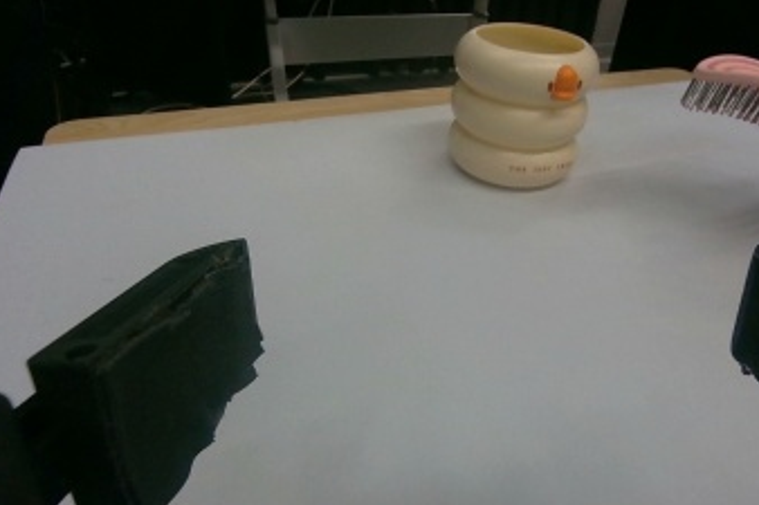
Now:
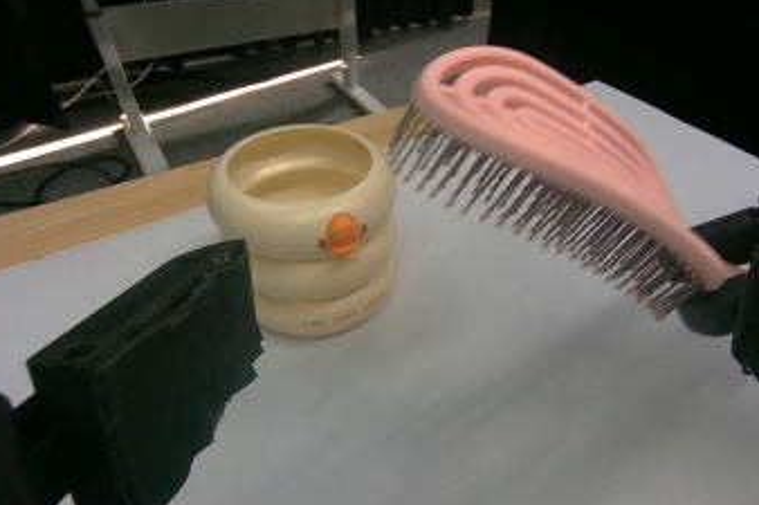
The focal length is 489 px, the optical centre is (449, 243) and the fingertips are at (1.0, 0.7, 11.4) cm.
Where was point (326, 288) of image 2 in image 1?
[537, 136]
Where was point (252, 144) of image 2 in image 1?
[486, 28]
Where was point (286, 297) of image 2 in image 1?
[501, 140]
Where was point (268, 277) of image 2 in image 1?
[493, 118]
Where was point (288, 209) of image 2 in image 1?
[527, 55]
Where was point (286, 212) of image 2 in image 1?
[525, 57]
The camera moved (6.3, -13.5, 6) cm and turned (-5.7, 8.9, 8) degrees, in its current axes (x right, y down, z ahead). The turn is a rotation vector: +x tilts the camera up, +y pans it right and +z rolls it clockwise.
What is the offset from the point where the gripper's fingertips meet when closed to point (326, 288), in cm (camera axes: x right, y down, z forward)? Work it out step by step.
Same point in image 1: (537, 136)
Lens distortion: small
With the camera's turn undone = (537, 136) rotated by (5.7, -8.9, -8) degrees = (442, 79)
Shift in y = 79 - 288 = -209 px
Pixels from centre = 79 - 243 = -164 px
Depth = (focal length * move down - pixels from centre * move ahead) / shift = (489 * (-13.5) - (-164) * 6) / (-209) = (-6601.5 - (-984)) / (-209) = -5617.5 / (-209) = 26.9 cm
Right of the camera = (x - centre x) * depth / focal length = (326 - 449) * 26.9 / 489 = -6.8 cm
Down from the camera = (y - centre y) * depth / focal length = (288 - 243) * 26.9 / 489 = 2.5 cm
From the fingertips = (right, down, depth) - fingertips = (-6.8, 2.5, 26.9) - (1.0, 0.7, 11.4) = (-7.8, 1.8, 15.5) cm
Between the fingers? no
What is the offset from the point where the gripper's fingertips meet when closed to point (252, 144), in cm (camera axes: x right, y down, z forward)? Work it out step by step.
Same point in image 1: (486, 28)
Lens distortion: small
With the camera's turn undone = (486, 28) rotated by (5.7, -8.9, -8) degrees = (374, -32)
Shift in y = -32 - 144 = -176 px
Pixels from centre = -32 - 243 = -275 px
Depth = (focal length * move down - pixels from centre * move ahead) / shift = (489 * (-13.5) - (-275) * 6) / (-176) = (-6601.5 - (-1650)) / (-176) = -4951.5 / (-176) = 28.1 cm
Right of the camera = (x - centre x) * depth / focal length = (252 - 449) * 28.1 / 489 = -11.3 cm
Down from the camera = (y - centre y) * depth / focal length = (144 - 243) * 28.1 / 489 = -5.7 cm
From the fingertips = (right, down, depth) - fingertips = (-11.3, -5.7, 28.1) - (1.0, 0.7, 11.4) = (-12.3, -6.4, 16.7) cm
Between the fingers? no
